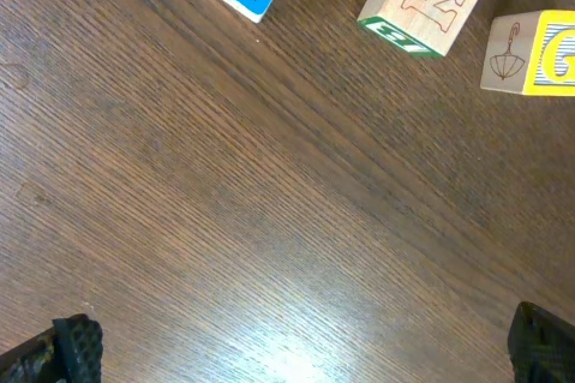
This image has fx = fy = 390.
the block at <547, 45> less than 11 cm from the end effector fingertips
=> No.
